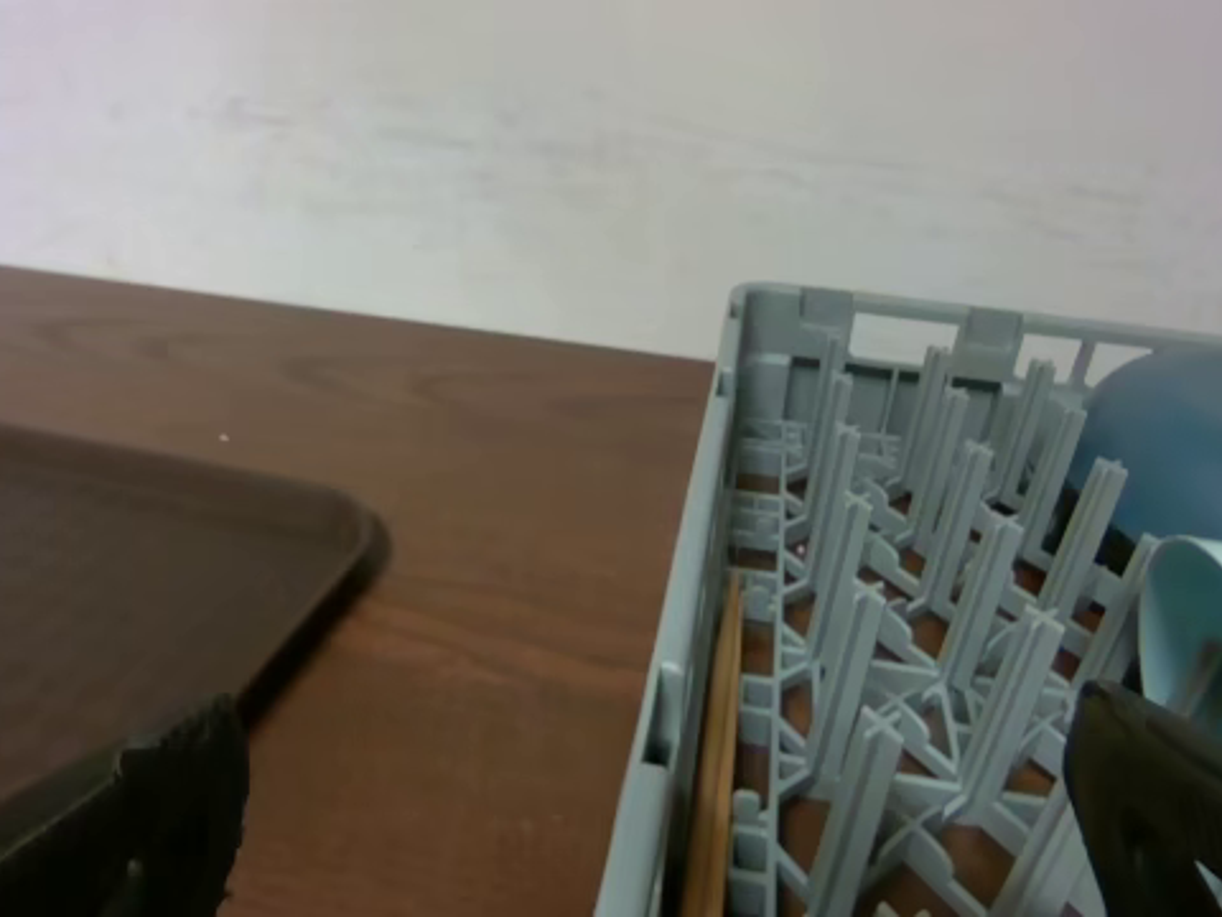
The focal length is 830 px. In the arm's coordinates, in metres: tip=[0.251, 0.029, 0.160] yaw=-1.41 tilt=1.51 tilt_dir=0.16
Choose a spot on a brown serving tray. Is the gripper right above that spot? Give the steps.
Brown serving tray: at (87, 584)
Spot straight below the gripper: below the image
Offset right in the image ≈ -0.239 m
Offset up in the image ≈ 0.217 m
Image right, in the arm's axes = (cos(yaw), sin(yaw)) = (cos(-1.41), sin(-1.41)) = (0.160, -0.987)
Image up, in the arm's axes = (-sin(yaw), cos(yaw)) = (0.987, 0.160)
Move = offset right · image right + offset up · image up = -0.239 · (0.160, -0.987) + 0.217 · (0.987, 0.160) = (0.176, 0.271) m
Goal = tip + move = (0.251, 0.029) + (0.176, 0.271) = (0.427, 0.300) m
Distance to move = √(0.176² + 0.271²) = 0.323 m
Lined up (within 0.02 m)? 0.323 ≥ 0.02, so no
